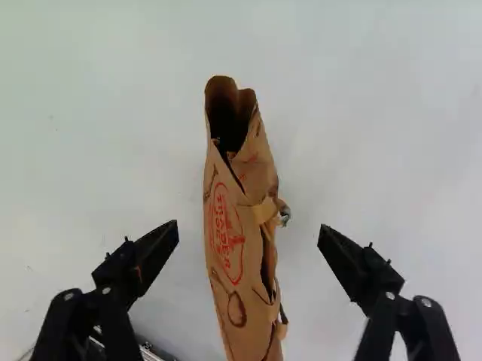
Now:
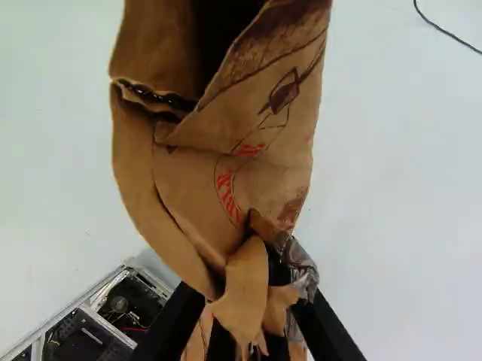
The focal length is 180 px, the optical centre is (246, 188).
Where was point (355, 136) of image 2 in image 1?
[400, 111]
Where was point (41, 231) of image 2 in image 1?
out of view
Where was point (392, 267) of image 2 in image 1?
[441, 294]
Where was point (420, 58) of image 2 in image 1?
out of view
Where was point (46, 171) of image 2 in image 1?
out of view
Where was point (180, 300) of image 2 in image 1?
on the gripper
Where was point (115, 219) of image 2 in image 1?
[59, 249]
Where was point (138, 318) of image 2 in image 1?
out of view
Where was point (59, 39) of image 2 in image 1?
out of view
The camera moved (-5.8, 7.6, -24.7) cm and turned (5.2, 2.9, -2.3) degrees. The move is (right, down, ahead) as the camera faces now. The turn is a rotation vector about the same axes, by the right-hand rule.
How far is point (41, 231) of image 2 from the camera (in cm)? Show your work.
Same point in image 1: out of view, so can't triangulate
Depth ≈ 69.4 cm
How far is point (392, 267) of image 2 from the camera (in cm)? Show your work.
Same point in image 1: (441, 294)
Lens distortion: too large to triangulate
Depth ≈ 83.6 cm
